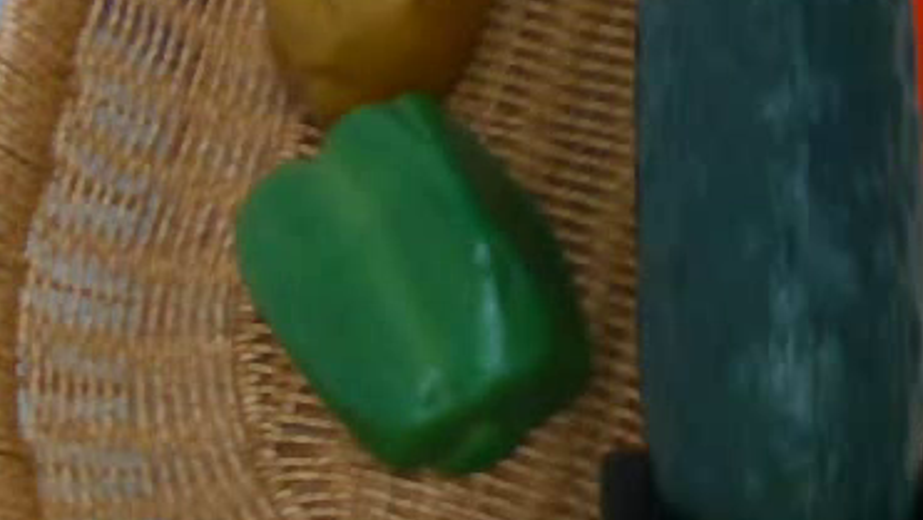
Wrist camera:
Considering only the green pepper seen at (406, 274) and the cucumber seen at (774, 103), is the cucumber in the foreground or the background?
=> the foreground
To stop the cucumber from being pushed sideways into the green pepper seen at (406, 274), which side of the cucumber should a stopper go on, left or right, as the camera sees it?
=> left
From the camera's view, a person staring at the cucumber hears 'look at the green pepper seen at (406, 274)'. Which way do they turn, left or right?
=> left
